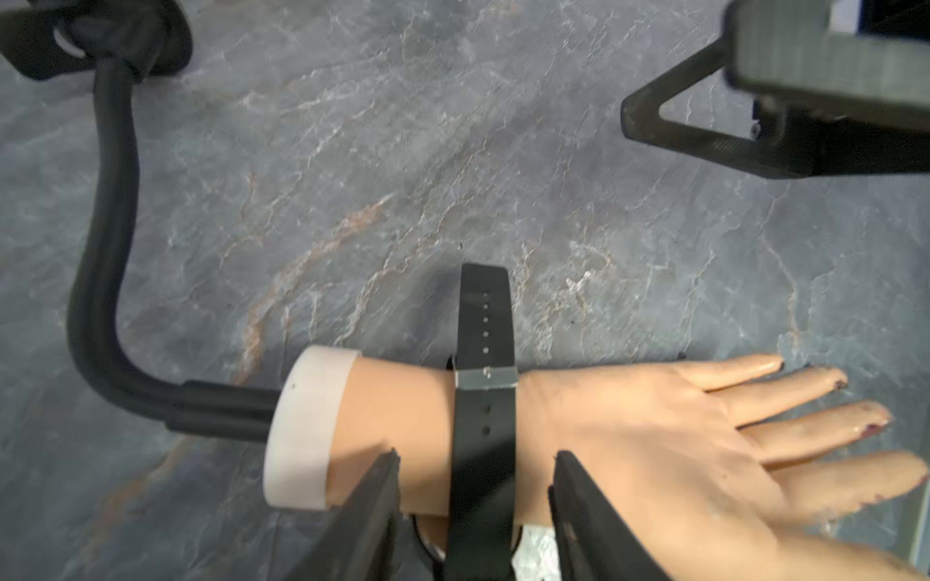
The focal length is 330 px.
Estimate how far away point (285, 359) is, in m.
0.14
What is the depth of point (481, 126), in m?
0.22
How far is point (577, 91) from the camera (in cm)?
25.8
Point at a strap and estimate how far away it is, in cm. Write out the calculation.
Position in the image: (486, 368)
Edges: (454, 422), (515, 423)
Size in pixels = √((515 - 454)² + (423 - 422)²) = 61 px
Actual size ≈ 1.9 cm
Distance from the camera = focal length · actual size / size in pixels = 330 · 1.9 / 61 = 10.3 cm
